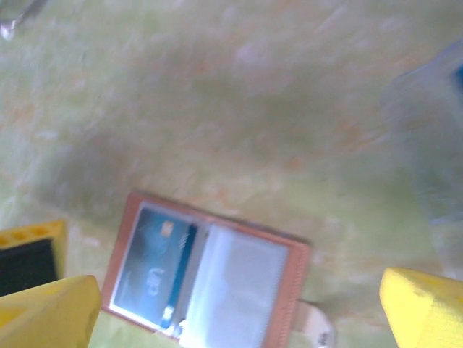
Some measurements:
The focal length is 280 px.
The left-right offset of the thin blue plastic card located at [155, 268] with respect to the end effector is 2.6 in left.
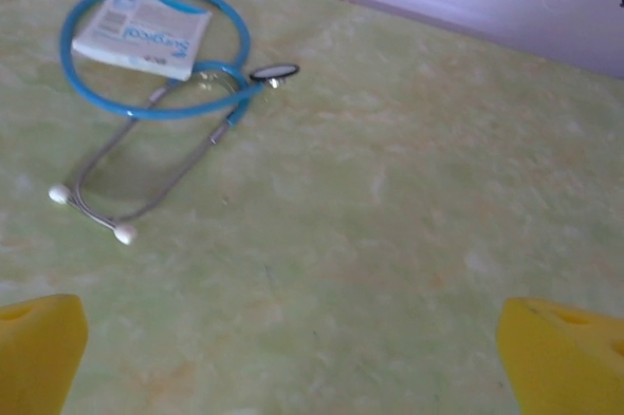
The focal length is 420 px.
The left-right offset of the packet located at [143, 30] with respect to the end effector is 5.3 in left.
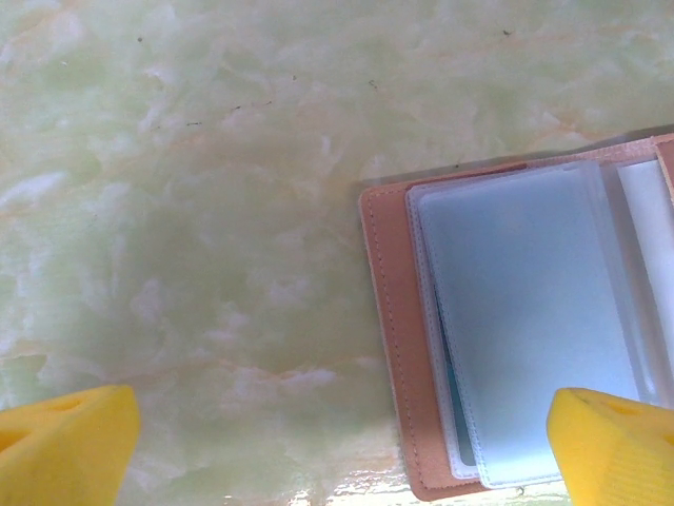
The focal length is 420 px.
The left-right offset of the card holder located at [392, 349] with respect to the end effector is 0.7 in right.
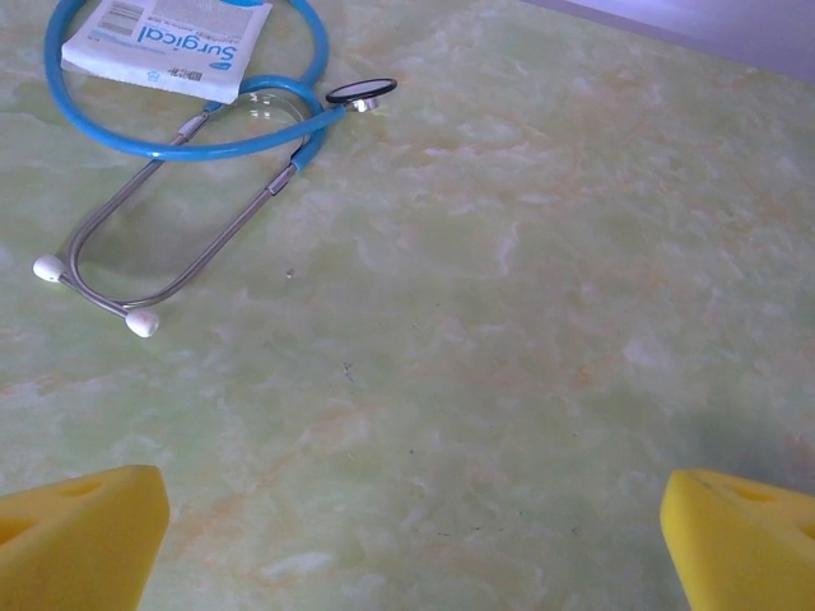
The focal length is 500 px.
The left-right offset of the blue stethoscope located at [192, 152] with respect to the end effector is 4.7 in left.
